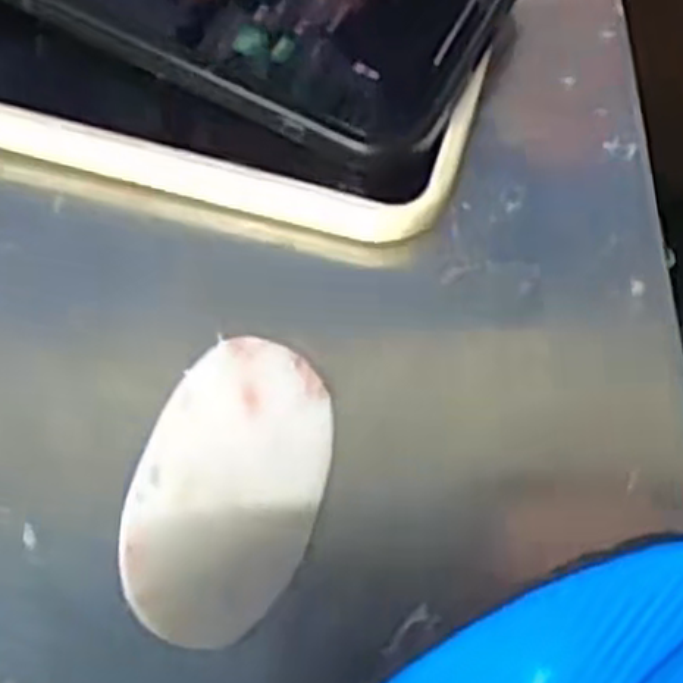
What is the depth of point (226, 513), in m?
0.203
